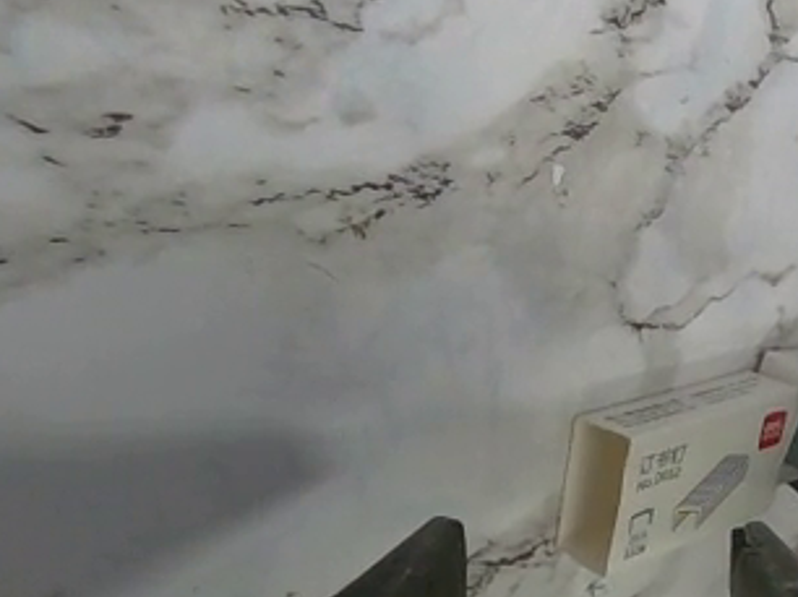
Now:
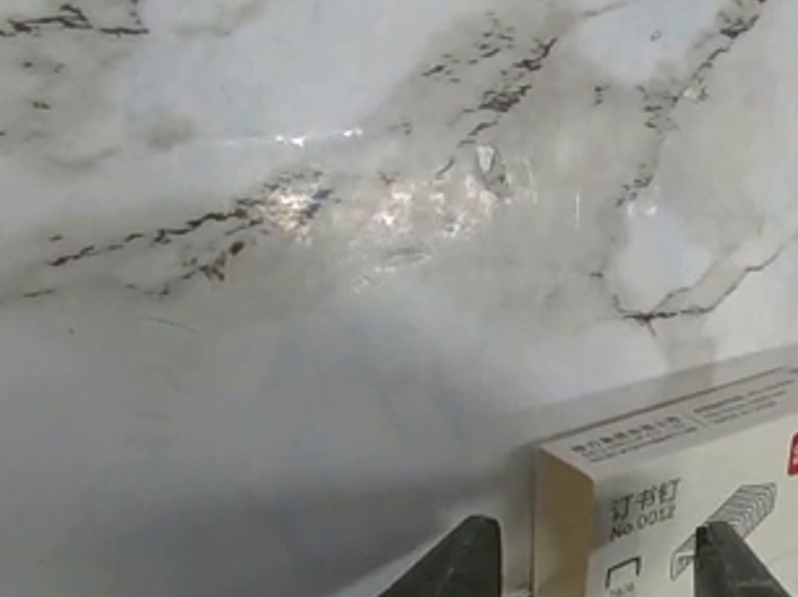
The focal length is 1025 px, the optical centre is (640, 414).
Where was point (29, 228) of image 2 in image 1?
[245, 170]
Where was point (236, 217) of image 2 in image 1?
[384, 189]
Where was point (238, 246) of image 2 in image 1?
[381, 213]
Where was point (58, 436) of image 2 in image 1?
[219, 351]
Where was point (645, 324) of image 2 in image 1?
[636, 331]
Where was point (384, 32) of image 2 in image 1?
[513, 62]
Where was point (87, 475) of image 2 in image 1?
[230, 389]
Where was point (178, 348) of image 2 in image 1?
[320, 290]
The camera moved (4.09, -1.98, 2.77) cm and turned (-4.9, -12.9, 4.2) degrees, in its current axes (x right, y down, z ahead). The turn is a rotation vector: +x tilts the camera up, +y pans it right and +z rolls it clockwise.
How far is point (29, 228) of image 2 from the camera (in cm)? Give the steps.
Same point in image 1: (245, 170)
Lens distortion: small
Corrected for the turn = (245, 170) rotated by (4.9, 12.9, -4.2) degrees = (468, 113)
Disparity in x = 468 - 29 = 439 px
Pixels from centre = 468 - 640 = -172 px
Depth = (focal length · move right - pixels from centre · move ahead) / disparity = (1025 · 4.09 - (-172) · 2.77) / 439 = (4192.25 - (-476.44)) / 439 = 4668.69 / 439 = 10.6 cm
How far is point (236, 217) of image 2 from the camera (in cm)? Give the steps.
Same point in image 1: (384, 189)
Lens distortion: small
Corrected for the turn = (384, 189) rotated by (4.9, 12.9, -4.2) degrees = (598, 115)
Disparity in x = 598 - 236 = 362 px
Pixels from centre = 598 - 640 = -42 px
Depth = (focal length · move right - pixels from centre · move ahead) / disparity = (1025 · 4.09 - (-42) · 2.77) / 362 = (4192.25 - (-116.34)) / 362 = 4308.59 / 362 = 11.9 cm
